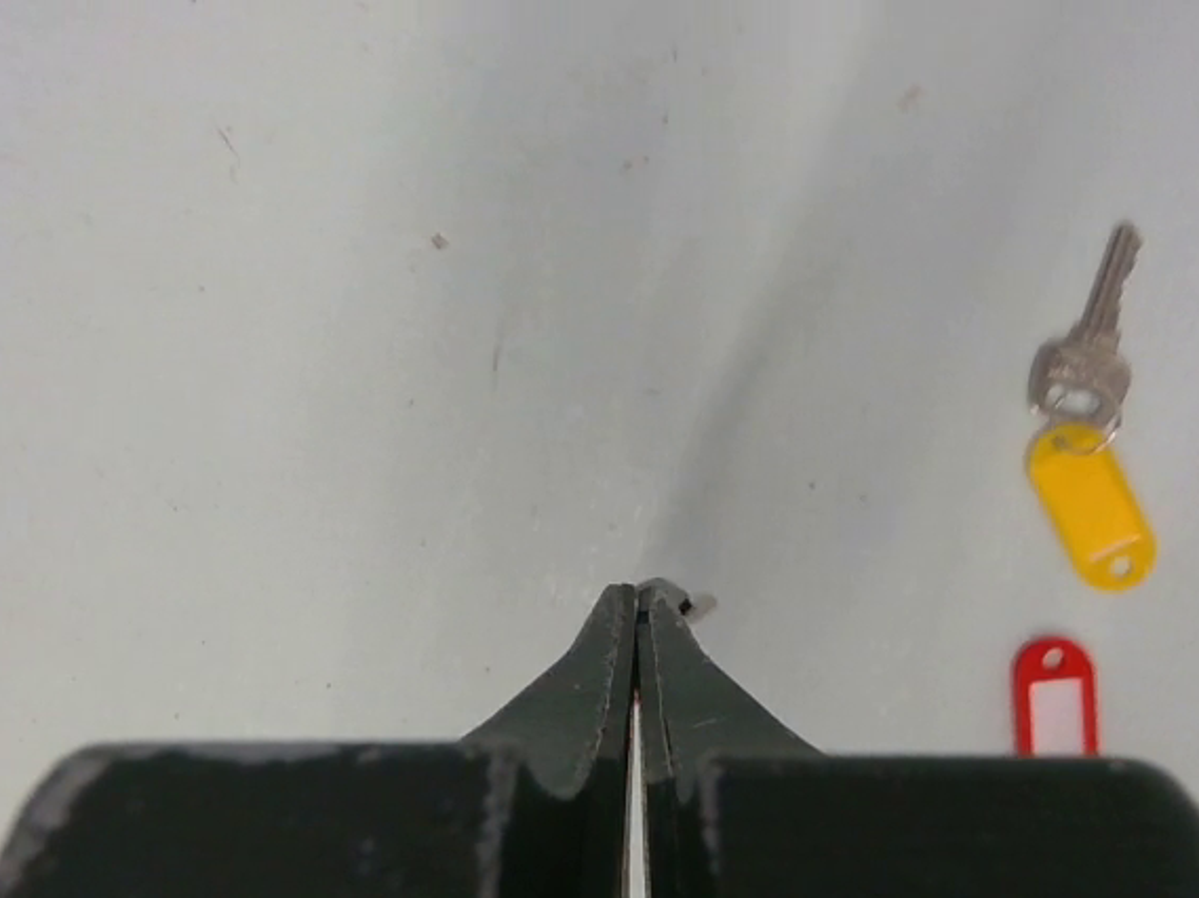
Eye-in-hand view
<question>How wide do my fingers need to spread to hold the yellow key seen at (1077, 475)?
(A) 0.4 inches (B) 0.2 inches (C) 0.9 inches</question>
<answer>(C)</answer>
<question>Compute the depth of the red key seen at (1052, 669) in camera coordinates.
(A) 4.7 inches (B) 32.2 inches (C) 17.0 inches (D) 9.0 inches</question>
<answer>(D)</answer>
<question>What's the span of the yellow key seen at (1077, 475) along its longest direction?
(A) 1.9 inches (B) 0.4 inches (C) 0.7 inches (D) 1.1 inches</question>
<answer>(A)</answer>
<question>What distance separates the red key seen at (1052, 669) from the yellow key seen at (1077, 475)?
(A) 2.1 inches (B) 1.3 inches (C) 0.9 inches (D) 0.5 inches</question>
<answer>(A)</answer>
